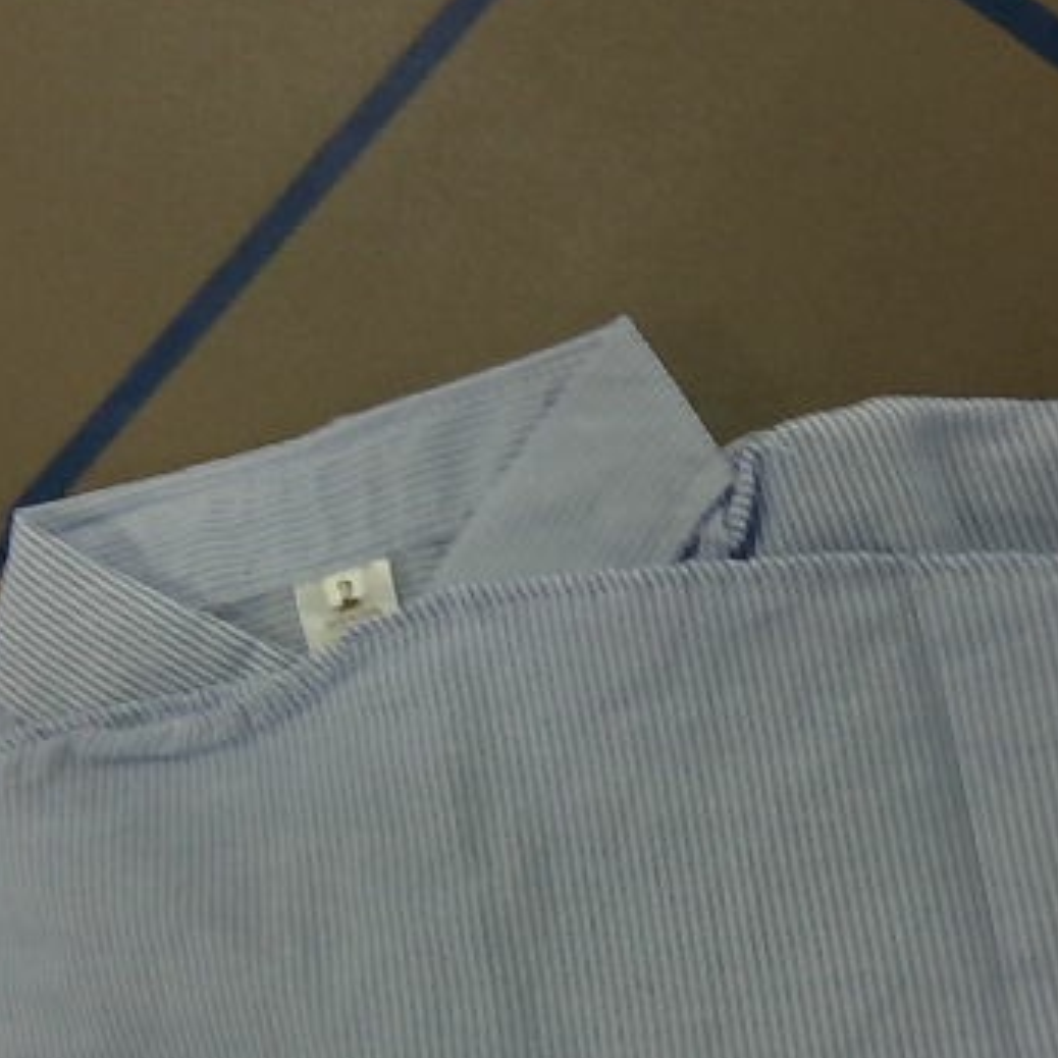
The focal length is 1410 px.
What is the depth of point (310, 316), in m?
0.36
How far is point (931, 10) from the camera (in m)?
0.34
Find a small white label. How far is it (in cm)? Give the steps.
Pixel: (362, 594)
Edge pixels: (300, 621), (393, 590)
Span in pixels = √((393 - 300)² + (621 - 590)²) = 98 px
Actual span ≈ 2.4 cm
Depth = focal length × actual span / span in pixels = 1410 × 2.4 / 98 = 34.5 cm
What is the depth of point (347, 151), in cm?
36.3
